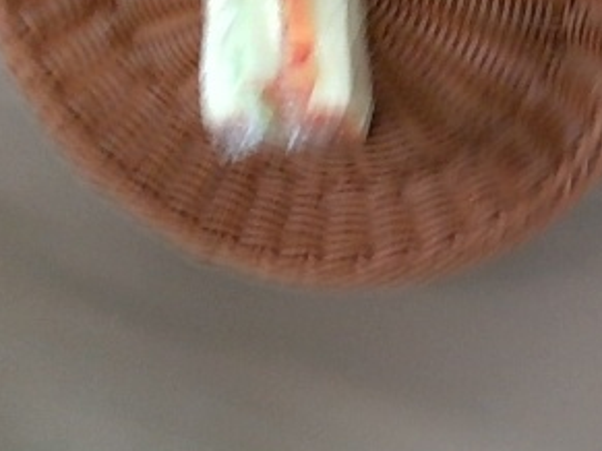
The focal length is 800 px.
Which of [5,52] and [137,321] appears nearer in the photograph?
[5,52]

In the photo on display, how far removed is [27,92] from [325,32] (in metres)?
0.171

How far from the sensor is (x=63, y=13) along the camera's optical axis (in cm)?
38.8

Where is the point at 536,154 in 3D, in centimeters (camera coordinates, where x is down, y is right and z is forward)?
(-3.2, 10.5, 34.8)

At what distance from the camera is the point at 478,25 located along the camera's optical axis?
353 millimetres

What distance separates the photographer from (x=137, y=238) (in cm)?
47.7

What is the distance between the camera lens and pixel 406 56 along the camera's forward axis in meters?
0.369

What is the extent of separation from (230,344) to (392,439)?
114 millimetres

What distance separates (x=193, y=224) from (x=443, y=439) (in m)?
0.207

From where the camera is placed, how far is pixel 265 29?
0.275 m

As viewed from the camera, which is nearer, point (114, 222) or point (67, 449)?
point (114, 222)

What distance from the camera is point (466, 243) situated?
1.172 feet

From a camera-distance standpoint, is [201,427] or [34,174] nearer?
[34,174]

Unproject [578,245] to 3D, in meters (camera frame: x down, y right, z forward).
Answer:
(0.010, 0.142, 0.397)

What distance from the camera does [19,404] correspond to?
1.869 ft

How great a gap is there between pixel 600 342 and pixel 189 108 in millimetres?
249

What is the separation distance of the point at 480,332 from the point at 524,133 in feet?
0.423

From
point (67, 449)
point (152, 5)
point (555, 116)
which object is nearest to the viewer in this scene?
point (555, 116)

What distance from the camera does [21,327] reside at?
0.536m

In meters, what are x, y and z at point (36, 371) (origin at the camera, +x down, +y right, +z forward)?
(0.094, -0.169, 0.550)

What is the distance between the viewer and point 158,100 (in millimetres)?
412

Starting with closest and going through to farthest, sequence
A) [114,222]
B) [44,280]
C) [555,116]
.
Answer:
[555,116] < [114,222] < [44,280]
